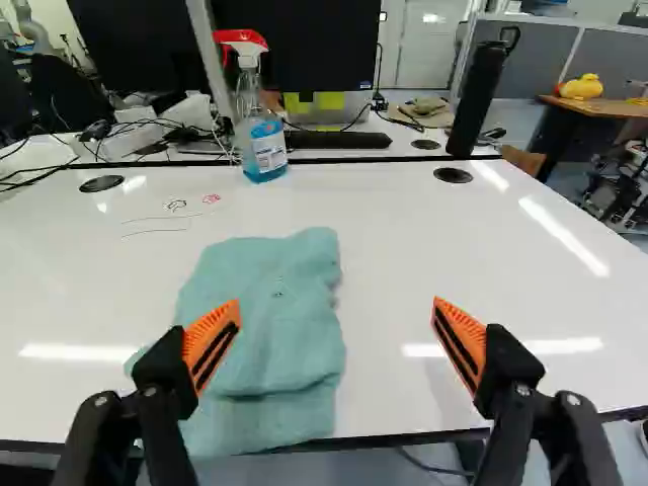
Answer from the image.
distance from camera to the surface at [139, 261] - 0.352 m
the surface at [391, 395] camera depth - 0.214 m
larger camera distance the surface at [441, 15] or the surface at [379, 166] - The surface at [441, 15]
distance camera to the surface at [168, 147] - 0.728 m
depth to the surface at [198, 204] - 0.485 m
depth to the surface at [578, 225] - 0.422 m
